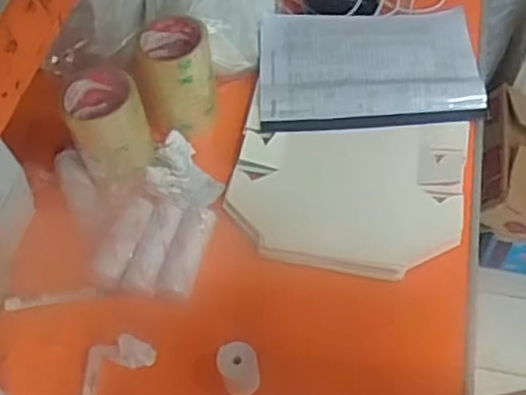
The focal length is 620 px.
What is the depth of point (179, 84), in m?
0.76
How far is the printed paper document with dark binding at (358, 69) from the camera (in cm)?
84.9
